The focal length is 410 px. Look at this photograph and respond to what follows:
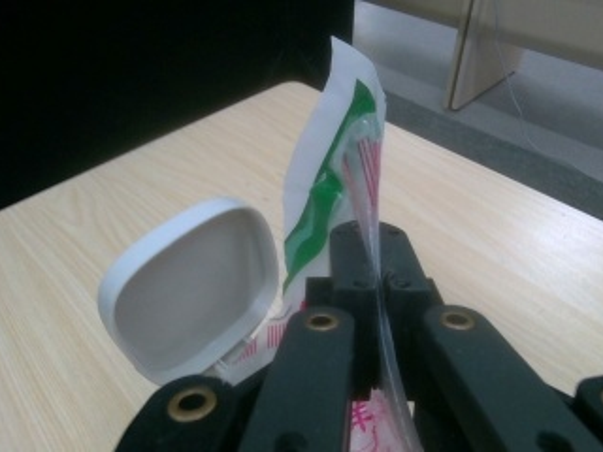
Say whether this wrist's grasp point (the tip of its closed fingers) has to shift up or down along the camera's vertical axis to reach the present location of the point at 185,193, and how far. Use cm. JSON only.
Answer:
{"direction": "up", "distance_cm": 4.2}

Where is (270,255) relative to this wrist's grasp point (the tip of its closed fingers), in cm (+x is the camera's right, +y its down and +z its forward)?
(-3.0, 0.7, 8.3)

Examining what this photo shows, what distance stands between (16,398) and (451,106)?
5.686ft

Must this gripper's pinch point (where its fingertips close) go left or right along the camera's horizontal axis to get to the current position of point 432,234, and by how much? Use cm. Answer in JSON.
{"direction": "right", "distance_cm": 10.8}

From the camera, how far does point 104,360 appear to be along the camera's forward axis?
31.3 centimetres

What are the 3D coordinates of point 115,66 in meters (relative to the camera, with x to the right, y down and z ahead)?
(-0.309, -0.266, 0.699)

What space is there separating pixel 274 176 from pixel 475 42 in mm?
1428

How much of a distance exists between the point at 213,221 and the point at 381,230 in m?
0.072

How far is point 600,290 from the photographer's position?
0.325 metres

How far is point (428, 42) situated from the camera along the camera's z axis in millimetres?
2177

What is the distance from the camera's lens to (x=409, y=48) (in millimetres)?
2158

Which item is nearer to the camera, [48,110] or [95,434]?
[95,434]

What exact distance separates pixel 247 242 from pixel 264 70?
2.809 ft

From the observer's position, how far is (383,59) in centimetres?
209.5

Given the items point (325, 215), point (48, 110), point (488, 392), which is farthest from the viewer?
point (48, 110)

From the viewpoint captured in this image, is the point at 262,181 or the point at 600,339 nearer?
the point at 600,339

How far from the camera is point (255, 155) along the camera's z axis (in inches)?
19.15

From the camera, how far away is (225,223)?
16.5 centimetres

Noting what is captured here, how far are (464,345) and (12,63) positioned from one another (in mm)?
725

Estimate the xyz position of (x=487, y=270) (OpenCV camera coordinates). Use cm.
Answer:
(16.1, 3.9, 34.7)

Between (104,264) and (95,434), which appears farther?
(104,264)

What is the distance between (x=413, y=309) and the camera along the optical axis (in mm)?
78

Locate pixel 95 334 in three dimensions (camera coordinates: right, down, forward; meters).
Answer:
(-0.161, 0.085, 0.329)

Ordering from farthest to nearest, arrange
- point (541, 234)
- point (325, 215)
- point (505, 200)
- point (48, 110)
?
point (48, 110) > point (505, 200) > point (541, 234) > point (325, 215)

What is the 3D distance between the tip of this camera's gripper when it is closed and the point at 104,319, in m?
0.094

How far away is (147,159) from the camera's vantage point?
0.492 meters
